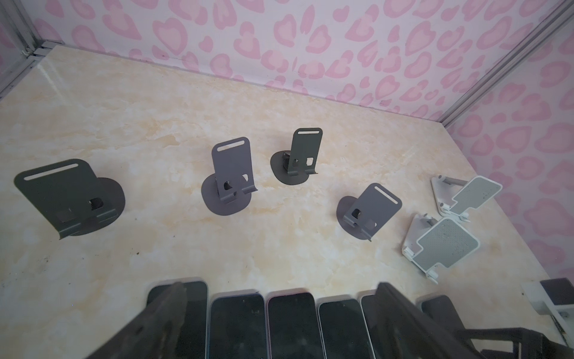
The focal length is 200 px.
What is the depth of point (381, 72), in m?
0.587
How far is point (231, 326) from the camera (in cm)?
25.5
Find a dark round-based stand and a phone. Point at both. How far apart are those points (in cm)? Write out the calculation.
Dark round-based stand: pixel (218, 207), depth ≈ 33.8 cm
Phone: pixel (238, 335), depth ≈ 25.2 cm
Offset across the image ≈ 14.9 cm
Depth offset = 33.8 - 25.2 = 8.6 cm
Straight-line distance = √(offset across the image² + depth offset²) = √(14.9² + 8.6²) = 17.2 cm
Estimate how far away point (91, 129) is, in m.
0.352
